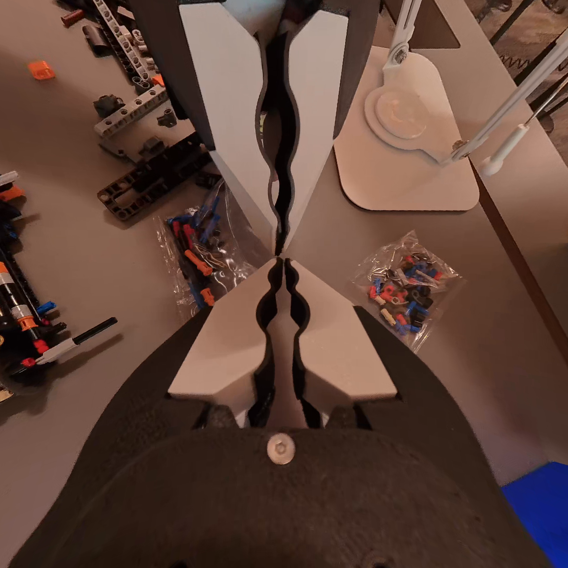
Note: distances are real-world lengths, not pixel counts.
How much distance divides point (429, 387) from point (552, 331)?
296mm

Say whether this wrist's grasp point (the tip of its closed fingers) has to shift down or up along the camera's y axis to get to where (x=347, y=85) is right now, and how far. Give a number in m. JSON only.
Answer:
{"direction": "up", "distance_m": 0.071}

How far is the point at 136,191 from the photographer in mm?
191

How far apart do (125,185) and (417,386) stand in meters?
0.219

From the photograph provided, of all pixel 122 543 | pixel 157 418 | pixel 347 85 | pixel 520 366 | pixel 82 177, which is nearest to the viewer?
pixel 122 543

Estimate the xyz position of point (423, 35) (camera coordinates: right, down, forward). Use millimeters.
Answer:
(194, -345, 330)

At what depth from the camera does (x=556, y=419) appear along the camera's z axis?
0.219 metres

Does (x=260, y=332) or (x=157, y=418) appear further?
(x=260, y=332)

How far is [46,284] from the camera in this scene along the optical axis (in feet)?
0.538

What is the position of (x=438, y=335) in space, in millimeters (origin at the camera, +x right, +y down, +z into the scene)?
(141, 47, 216)

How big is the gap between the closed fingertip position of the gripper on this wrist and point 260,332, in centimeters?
7.7

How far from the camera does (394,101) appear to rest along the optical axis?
26.8 cm

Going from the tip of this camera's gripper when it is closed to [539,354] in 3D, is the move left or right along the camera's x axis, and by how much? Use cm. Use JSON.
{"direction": "right", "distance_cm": 25.0}

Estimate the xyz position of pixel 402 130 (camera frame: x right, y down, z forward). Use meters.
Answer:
(0.129, -0.166, 0.259)

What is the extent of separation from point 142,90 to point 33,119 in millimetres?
88

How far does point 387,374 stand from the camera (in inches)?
2.73

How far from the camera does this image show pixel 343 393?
0.064 m

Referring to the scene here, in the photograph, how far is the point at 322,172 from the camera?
0.237 metres

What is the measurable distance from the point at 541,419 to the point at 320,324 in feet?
0.910

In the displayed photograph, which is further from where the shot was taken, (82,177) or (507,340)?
(507,340)

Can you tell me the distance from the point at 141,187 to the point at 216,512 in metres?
0.215

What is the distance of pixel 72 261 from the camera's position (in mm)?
171

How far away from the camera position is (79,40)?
0.218 m

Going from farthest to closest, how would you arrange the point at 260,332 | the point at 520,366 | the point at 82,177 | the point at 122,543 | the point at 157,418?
1. the point at 520,366
2. the point at 82,177
3. the point at 260,332
4. the point at 157,418
5. the point at 122,543

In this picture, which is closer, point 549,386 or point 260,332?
point 260,332

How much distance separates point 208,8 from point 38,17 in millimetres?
283

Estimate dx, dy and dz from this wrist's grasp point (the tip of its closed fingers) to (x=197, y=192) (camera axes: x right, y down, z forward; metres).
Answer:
(-0.074, -0.064, 0.052)
